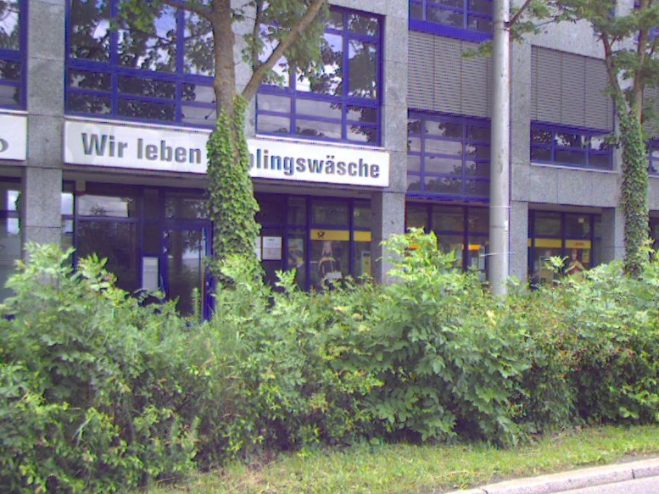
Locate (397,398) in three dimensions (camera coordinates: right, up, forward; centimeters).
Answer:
(52, -113, 645)

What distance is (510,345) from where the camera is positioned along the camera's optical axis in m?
6.95

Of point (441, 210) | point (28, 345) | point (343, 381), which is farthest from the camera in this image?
point (441, 210)

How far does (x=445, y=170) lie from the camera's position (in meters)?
20.0

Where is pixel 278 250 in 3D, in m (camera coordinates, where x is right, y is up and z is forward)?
(-1.22, -0.07, 19.84)

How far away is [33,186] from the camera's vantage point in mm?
14330

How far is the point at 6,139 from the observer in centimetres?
1390

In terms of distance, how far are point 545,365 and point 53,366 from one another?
4168 mm

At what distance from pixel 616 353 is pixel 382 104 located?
37.3ft

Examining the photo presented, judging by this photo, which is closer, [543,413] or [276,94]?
[543,413]

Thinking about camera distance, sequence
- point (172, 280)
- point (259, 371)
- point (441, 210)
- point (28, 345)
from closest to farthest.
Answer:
point (28, 345), point (259, 371), point (172, 280), point (441, 210)

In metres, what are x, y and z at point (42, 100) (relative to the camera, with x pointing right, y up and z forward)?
(-4.95, 2.43, 14.33)

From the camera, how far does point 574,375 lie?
7790 mm

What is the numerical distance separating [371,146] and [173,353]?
12.5 metres

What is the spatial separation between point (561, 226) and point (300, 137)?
428 inches

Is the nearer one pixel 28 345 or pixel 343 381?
pixel 28 345

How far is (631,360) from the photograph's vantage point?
784cm

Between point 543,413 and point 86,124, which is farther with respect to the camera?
point 86,124

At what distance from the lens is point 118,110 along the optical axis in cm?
1530

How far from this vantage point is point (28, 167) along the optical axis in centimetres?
1428

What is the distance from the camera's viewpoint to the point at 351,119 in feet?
59.0

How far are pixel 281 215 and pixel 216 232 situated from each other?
834 cm

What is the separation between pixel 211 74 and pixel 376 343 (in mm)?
6129
